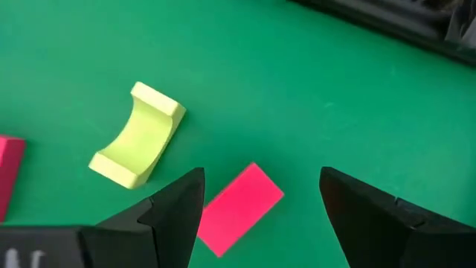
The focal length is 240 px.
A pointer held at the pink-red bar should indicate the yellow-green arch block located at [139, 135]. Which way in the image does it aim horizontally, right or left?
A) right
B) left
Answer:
B) left
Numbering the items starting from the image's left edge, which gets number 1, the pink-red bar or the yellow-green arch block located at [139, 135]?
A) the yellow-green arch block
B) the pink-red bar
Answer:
A) the yellow-green arch block
